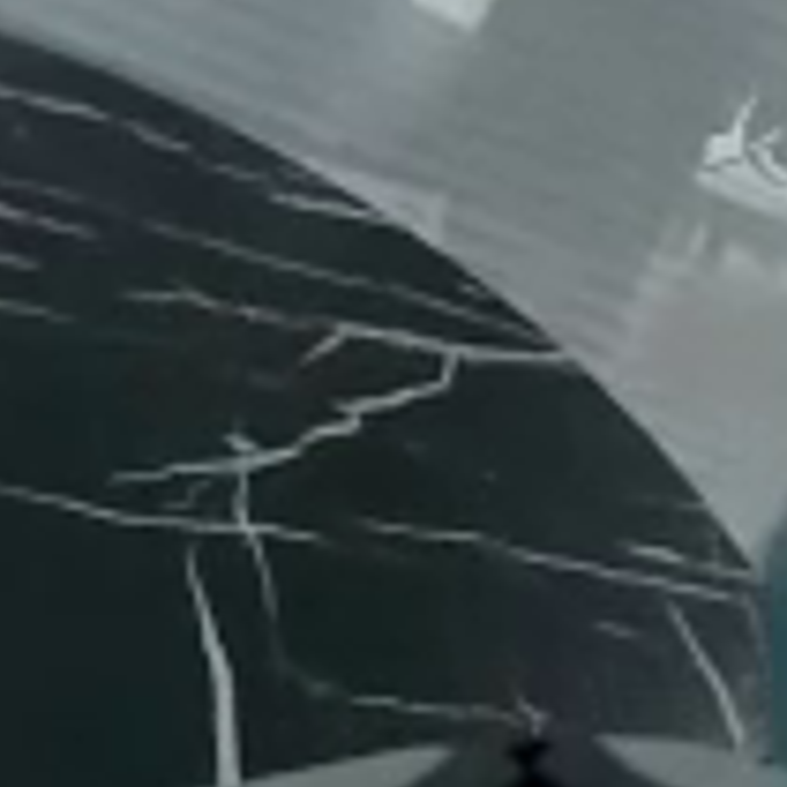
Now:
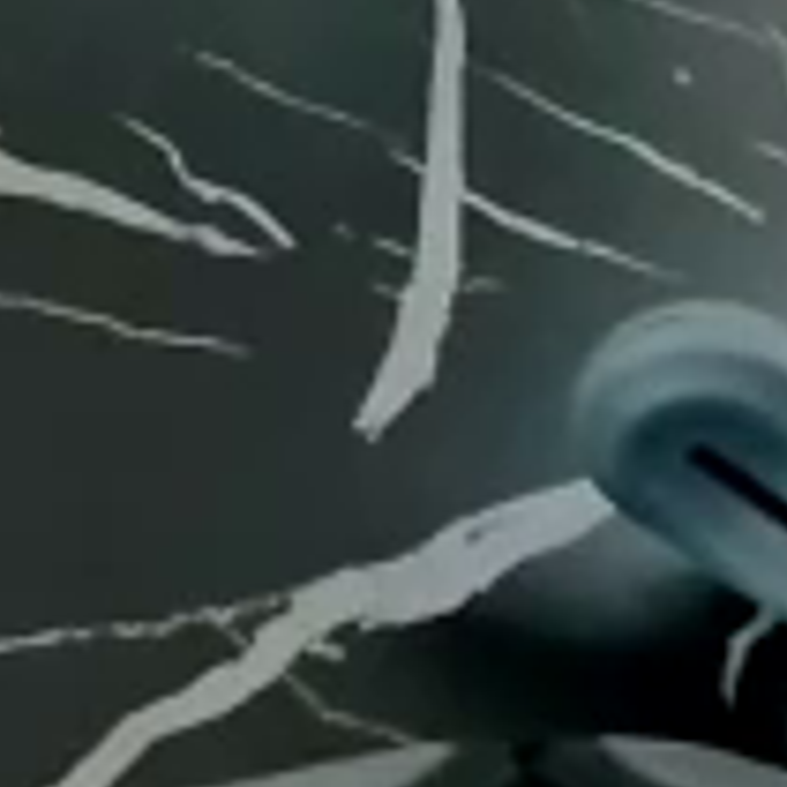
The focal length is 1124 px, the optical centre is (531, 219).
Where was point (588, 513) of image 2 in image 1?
out of view
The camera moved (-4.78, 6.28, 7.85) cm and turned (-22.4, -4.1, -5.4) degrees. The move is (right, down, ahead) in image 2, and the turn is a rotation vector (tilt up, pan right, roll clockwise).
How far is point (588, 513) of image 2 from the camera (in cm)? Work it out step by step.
In image 1: out of view, so can't triangulate
Estimated depth ≈ 15.8 cm
